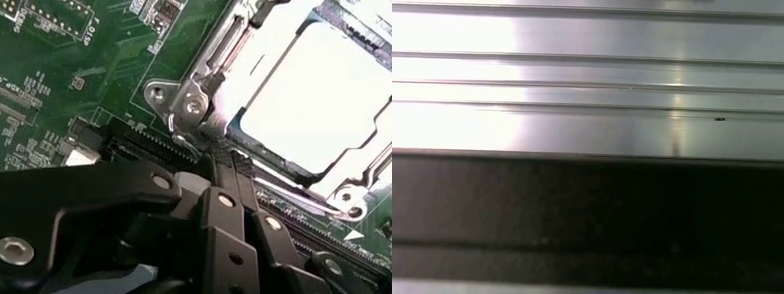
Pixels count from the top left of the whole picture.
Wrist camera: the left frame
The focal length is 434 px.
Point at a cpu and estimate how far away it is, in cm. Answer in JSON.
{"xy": [316, 94], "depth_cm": 14.4}
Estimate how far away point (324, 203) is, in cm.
17.3
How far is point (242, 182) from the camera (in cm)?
13.9
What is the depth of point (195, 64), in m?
0.142
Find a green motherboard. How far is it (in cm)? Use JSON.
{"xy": [61, 39], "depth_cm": 14.3}
